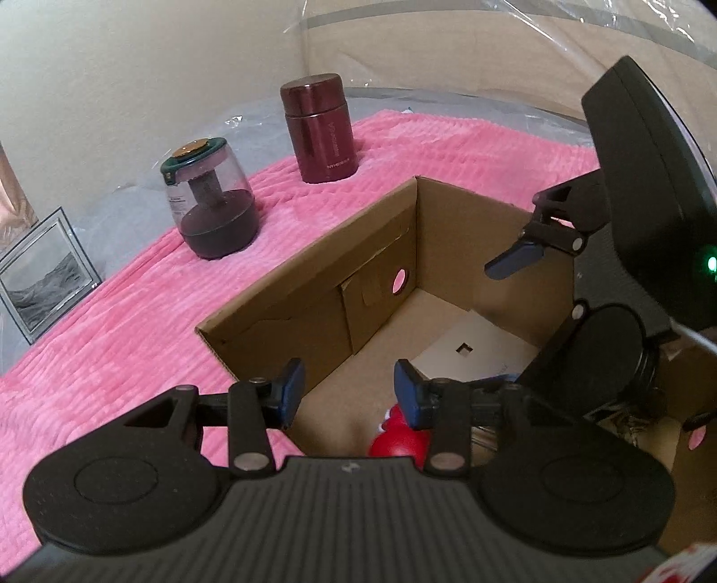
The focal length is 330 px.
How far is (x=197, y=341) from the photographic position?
0.344 meters

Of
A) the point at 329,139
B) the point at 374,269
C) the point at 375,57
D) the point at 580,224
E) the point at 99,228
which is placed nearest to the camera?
the point at 580,224

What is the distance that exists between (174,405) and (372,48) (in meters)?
1.297

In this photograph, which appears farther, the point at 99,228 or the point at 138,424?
the point at 99,228

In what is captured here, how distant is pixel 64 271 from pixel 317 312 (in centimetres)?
55.6

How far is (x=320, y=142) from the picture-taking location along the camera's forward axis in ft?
1.771

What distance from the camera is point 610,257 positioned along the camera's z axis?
122 millimetres

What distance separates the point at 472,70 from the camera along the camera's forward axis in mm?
818

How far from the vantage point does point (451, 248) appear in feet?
0.942

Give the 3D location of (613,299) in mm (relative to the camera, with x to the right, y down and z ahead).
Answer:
(115, 7, 112)

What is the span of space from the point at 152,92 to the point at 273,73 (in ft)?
1.697

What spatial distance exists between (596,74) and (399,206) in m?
0.832

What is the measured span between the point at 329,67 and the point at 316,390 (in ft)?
4.431

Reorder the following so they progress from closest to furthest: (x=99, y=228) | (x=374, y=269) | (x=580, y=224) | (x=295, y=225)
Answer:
(x=580, y=224), (x=374, y=269), (x=295, y=225), (x=99, y=228)

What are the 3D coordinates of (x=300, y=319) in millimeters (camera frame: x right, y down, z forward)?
(-33, 24, 224)

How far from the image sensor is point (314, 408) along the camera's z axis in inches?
10.43

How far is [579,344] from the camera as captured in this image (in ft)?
0.400

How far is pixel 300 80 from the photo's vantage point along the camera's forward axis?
50.7 cm

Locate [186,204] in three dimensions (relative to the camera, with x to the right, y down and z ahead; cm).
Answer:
(-22.3, -10.9, 41.2)

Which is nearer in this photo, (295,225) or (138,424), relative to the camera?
(138,424)

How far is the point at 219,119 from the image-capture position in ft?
3.512

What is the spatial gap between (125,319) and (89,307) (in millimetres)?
122

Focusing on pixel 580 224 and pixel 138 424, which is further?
pixel 580 224
